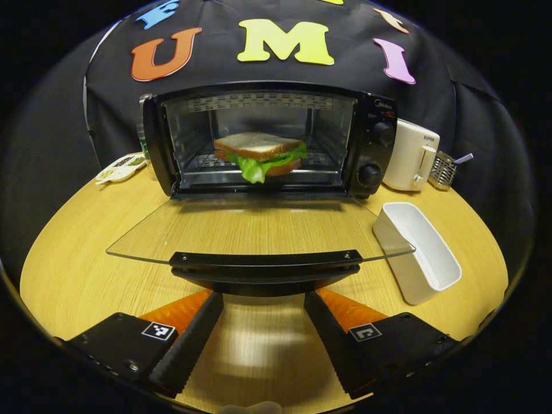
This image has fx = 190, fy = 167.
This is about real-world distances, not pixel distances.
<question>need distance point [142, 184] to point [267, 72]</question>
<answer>approximately 50.9 cm</answer>
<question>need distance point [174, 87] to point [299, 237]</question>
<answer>approximately 63.6 cm</answer>
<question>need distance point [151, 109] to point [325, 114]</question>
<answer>approximately 26.3 cm</answer>
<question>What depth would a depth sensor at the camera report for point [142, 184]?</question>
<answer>approximately 29.8 cm</answer>
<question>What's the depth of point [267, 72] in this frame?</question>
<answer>approximately 42.3 cm</answer>
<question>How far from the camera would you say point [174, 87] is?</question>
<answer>approximately 40.7 cm</answer>
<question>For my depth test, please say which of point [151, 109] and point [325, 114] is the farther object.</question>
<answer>point [325, 114]</answer>
